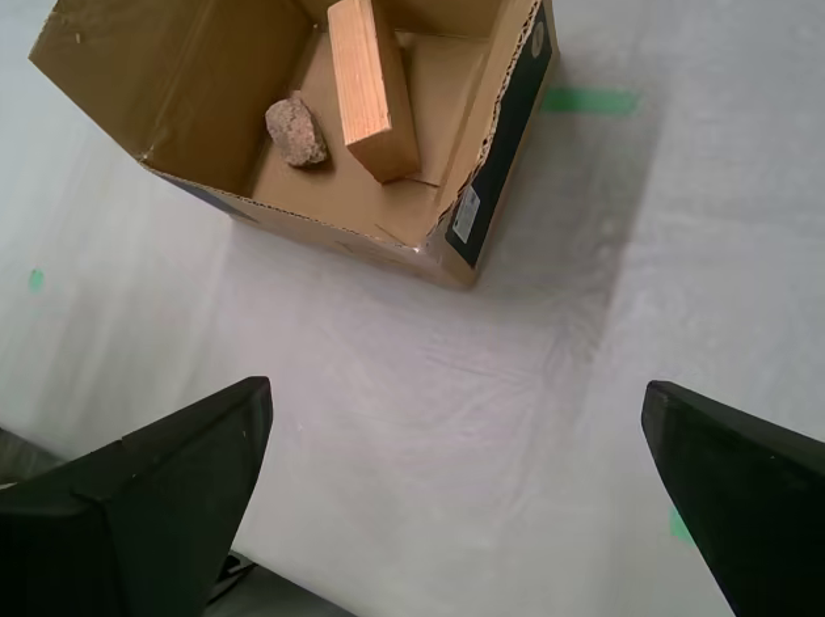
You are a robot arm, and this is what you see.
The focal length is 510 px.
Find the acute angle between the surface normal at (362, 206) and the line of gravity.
2 deg

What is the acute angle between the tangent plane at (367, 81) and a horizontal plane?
3 deg

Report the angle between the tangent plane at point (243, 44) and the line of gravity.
2 deg

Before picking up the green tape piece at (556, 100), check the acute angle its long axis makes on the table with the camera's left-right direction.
15 deg

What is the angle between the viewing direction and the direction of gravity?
23 deg

